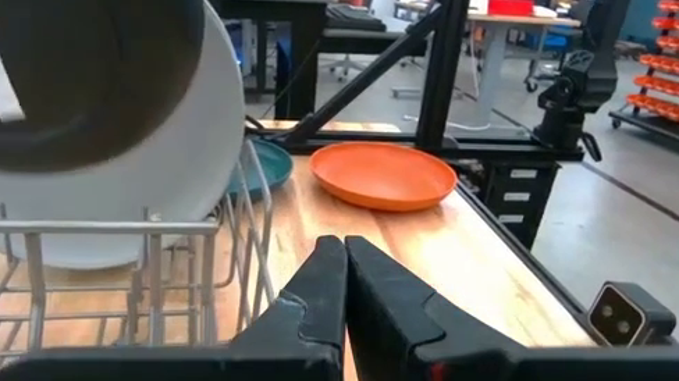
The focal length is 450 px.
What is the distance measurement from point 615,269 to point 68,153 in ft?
6.81

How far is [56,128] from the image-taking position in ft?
0.64

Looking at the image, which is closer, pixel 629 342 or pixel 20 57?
pixel 20 57

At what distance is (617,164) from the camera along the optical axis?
2973 mm

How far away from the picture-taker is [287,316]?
0.07 m

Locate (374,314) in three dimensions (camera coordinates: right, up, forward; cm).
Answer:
(0.6, -2.1, 7.8)

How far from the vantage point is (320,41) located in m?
1.15

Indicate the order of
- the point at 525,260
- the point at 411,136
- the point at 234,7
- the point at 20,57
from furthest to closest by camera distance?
the point at 234,7 > the point at 411,136 > the point at 525,260 > the point at 20,57

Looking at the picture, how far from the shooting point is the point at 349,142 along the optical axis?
0.70 meters

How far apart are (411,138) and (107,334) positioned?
0.57m

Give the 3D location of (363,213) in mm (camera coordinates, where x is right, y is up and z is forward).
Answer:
(28, -27, 548)

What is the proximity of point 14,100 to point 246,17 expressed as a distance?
3.361 ft

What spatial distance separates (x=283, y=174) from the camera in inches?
23.11

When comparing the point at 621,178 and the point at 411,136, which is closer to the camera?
the point at 411,136

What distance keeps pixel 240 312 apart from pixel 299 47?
3.035 feet

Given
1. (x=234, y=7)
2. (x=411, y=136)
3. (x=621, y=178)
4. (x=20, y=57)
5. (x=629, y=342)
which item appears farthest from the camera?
(x=621, y=178)

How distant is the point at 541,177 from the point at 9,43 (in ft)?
2.59

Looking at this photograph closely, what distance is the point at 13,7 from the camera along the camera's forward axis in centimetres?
16.0

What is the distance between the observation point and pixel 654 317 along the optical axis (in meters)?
0.35

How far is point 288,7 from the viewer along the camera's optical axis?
3.654 ft

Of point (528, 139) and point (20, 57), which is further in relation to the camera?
point (528, 139)

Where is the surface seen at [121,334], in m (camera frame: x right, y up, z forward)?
(-0.164, -0.108, 0.326)

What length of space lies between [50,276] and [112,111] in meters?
0.26
